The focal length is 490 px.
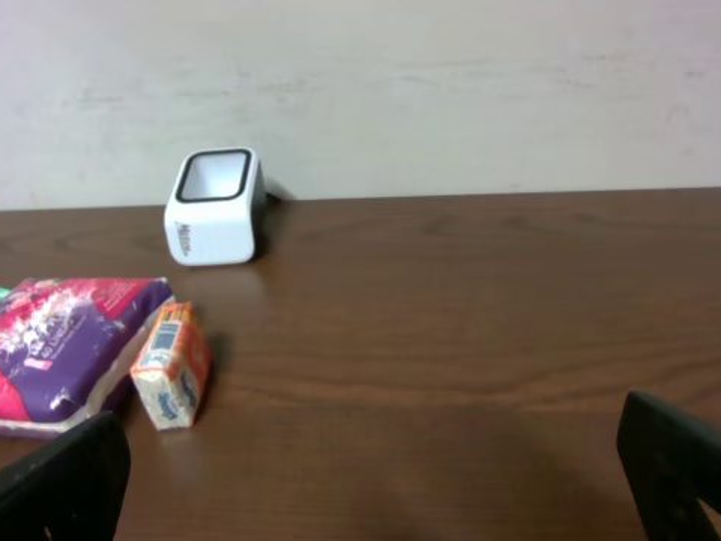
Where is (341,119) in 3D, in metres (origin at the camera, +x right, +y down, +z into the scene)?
(-0.022, -0.177, 0.570)

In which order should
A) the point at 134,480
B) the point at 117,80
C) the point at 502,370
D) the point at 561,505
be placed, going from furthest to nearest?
the point at 117,80 → the point at 502,370 → the point at 134,480 → the point at 561,505

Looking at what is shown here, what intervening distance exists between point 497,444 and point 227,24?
49.8cm

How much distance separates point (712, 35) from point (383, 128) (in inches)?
13.54

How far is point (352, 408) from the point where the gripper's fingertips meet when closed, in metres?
0.234

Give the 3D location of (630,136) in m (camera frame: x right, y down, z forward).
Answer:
(0.302, -0.151, 0.542)

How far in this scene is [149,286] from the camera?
37.0 cm

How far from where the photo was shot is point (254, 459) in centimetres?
29.4

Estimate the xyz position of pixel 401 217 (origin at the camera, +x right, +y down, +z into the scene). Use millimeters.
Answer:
(48, -61, 562)

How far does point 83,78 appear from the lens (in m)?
0.579

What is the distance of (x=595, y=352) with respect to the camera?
1.133ft

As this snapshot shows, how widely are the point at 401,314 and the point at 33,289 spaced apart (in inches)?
11.44

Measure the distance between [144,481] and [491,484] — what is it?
20.0 centimetres

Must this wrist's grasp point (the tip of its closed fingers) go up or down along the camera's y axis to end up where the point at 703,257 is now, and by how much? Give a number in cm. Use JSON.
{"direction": "up", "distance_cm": 4.6}

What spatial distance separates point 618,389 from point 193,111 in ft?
1.740

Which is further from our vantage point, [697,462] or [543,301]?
[543,301]

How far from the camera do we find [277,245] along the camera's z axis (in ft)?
1.738

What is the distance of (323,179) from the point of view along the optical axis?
61.3 centimetres

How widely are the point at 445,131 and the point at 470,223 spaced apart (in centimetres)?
11.6

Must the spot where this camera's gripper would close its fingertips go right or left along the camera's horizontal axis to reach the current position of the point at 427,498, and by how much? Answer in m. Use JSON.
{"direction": "right", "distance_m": 0.036}

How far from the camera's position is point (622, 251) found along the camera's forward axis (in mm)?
457

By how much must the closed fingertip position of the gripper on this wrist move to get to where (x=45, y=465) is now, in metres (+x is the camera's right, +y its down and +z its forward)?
(-0.048, -0.005, -0.021)

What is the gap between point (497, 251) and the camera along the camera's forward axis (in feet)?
1.565

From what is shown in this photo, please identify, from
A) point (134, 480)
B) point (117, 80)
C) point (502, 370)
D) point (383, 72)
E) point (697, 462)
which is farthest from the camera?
point (117, 80)

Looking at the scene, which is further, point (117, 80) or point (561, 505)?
point (117, 80)

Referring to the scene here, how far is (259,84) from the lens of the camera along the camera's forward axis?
560mm

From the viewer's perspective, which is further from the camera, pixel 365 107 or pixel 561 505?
pixel 365 107
